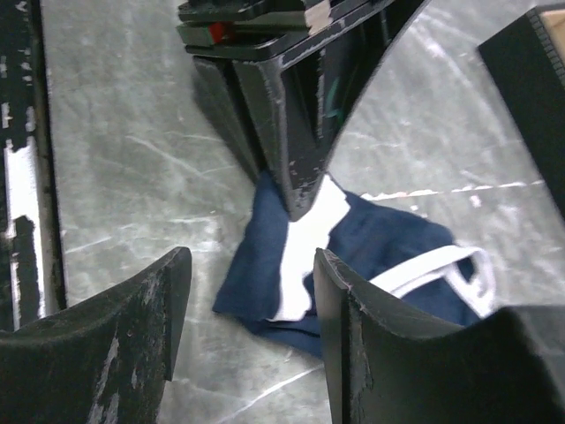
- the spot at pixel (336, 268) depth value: 12.0 centimeters.
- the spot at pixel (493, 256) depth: 26.4 centimeters.
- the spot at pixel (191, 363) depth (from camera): 15.9 centimeters.
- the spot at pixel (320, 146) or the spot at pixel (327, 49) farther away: The spot at pixel (320, 146).
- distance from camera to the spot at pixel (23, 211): 14.4 centimeters.
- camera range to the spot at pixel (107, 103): 17.0 centimeters.
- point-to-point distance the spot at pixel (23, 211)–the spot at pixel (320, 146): 12.3 centimeters.
